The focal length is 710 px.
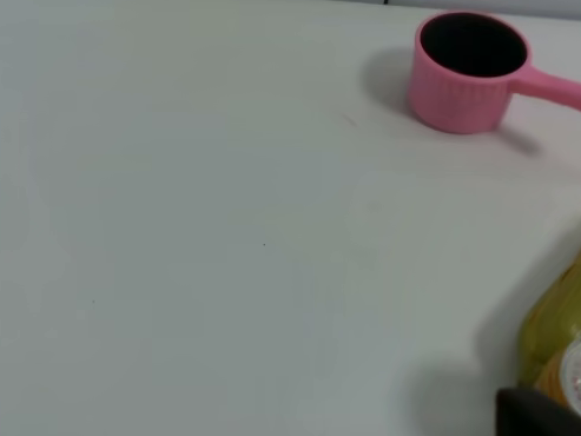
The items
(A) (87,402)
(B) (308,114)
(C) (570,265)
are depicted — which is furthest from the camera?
(B) (308,114)

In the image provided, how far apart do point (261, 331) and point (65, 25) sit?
14.70 inches

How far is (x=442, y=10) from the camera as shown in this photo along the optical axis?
0.713 m

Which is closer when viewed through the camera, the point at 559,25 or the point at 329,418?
the point at 329,418

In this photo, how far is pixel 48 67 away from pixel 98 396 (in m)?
0.321

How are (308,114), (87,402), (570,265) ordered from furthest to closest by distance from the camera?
(308,114) > (570,265) > (87,402)

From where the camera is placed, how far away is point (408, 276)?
1.593 ft

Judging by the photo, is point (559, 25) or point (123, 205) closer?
point (123, 205)

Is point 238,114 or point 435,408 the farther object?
point 238,114

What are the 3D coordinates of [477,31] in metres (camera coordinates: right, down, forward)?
(0.153, -0.153, 0.593)

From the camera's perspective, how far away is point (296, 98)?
60.8 centimetres

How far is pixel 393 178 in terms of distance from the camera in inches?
21.62

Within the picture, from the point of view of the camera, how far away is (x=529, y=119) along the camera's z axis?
60.4 centimetres

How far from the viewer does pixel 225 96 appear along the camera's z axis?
1.988 ft

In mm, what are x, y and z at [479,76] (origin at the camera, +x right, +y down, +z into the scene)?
(158, -119, 605)

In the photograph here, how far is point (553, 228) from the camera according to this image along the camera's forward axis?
20.55 inches

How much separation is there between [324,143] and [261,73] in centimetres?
10.2

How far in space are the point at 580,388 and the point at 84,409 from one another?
0.869 ft

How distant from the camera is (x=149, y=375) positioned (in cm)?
42.5

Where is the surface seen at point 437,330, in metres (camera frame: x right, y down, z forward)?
(0.095, 0.072, 0.457)

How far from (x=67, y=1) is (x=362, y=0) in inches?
11.03

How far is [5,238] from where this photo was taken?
1.609ft

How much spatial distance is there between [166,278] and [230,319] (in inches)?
2.12
